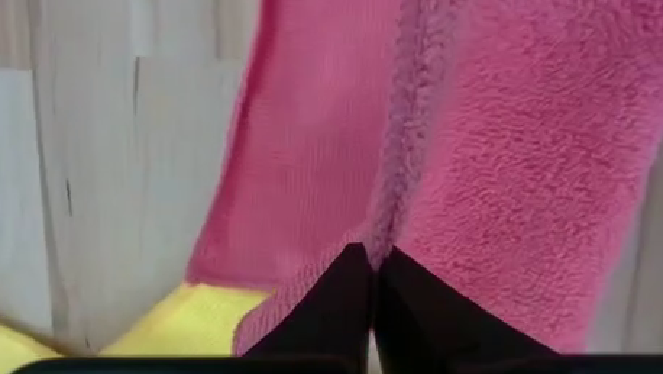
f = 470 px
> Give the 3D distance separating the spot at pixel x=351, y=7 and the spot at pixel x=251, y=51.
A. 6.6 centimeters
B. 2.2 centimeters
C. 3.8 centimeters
C
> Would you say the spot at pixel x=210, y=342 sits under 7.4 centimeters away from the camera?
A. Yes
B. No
B
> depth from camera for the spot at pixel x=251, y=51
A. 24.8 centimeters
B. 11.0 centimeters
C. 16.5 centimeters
C
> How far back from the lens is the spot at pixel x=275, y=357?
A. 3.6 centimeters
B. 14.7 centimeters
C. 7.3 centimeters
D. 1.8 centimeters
A
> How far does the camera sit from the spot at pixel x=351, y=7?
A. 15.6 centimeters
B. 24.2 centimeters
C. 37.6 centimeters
A
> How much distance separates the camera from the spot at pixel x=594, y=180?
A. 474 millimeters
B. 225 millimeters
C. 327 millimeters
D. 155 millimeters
D
